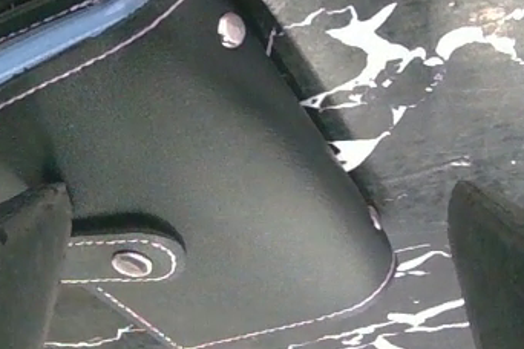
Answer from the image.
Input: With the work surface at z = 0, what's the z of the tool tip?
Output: roughly 1.7 cm
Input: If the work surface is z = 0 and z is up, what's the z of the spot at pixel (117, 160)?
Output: roughly 1.7 cm
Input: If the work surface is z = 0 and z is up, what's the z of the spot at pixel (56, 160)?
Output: roughly 1.7 cm
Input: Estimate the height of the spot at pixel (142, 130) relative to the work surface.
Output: roughly 1.6 cm
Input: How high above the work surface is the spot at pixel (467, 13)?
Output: roughly 0.0 cm
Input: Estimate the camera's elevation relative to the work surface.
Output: roughly 11.1 cm
